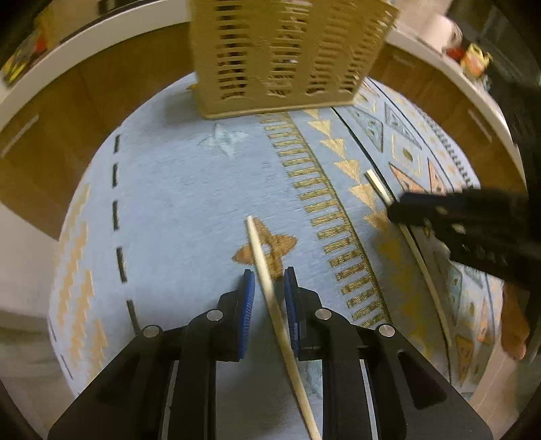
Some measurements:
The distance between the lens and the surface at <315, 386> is 108mm.
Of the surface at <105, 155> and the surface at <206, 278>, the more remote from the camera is the surface at <105, 155>.
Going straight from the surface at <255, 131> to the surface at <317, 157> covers 60mm.
